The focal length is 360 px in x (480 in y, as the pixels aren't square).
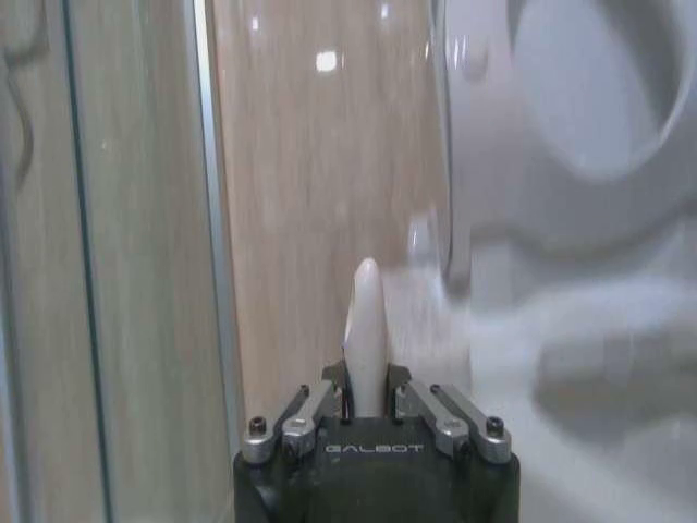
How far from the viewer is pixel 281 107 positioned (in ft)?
2.52

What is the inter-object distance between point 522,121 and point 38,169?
0.89m

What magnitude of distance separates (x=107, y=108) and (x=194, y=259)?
13.84 inches

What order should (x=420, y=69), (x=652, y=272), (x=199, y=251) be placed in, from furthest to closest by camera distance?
(x=420, y=69), (x=199, y=251), (x=652, y=272)

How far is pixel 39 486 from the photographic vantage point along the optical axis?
699 millimetres

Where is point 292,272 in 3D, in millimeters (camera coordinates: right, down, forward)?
(-118, 10, 742)

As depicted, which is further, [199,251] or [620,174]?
[199,251]

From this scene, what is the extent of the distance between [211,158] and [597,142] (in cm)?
64.8

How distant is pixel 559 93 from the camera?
0.49 metres

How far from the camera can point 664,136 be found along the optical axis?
432mm

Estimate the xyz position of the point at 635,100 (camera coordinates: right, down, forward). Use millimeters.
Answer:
(383, -166, 468)

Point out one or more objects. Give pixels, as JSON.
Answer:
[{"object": "toilet brush", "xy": [363, 328]}]

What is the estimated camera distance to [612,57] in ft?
1.60

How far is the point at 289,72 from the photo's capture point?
2.538 feet

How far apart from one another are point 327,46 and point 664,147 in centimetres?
61.8

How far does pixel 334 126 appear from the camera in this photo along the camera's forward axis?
30.28 inches

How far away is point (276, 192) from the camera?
0.76 meters

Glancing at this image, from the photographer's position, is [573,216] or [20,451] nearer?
[573,216]
